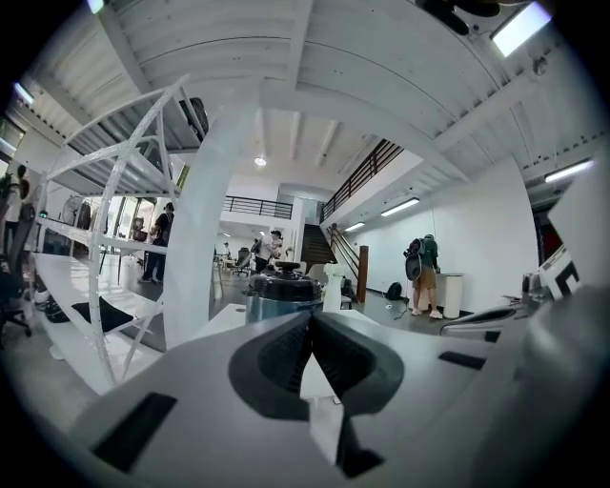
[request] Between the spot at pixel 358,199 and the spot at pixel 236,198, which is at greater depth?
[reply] spot at pixel 236,198
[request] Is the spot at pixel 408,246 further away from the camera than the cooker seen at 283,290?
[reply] yes
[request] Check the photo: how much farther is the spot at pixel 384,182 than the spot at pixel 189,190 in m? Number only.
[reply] 1.86
